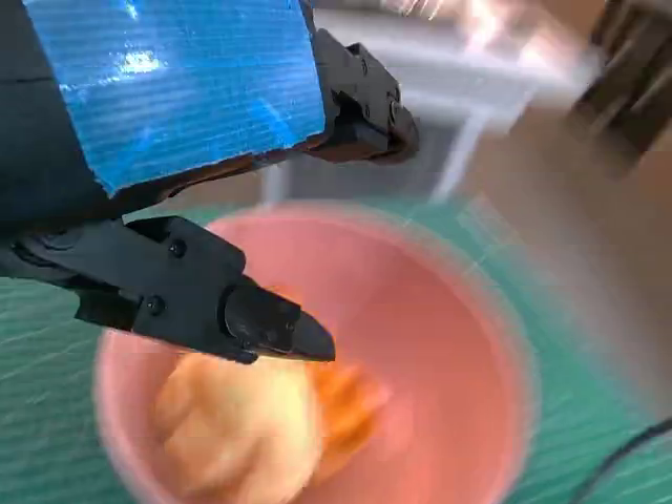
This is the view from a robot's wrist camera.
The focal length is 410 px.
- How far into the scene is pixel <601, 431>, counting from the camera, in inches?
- about 11.5 in
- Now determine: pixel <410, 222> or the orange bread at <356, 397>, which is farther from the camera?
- pixel <410, 222>
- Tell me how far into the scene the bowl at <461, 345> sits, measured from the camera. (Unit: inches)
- about 9.4 in
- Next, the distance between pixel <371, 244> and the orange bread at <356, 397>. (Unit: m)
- about 0.098 m
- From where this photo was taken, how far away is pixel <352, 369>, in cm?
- about 27.3 cm
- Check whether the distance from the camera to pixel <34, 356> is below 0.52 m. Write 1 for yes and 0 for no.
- 1
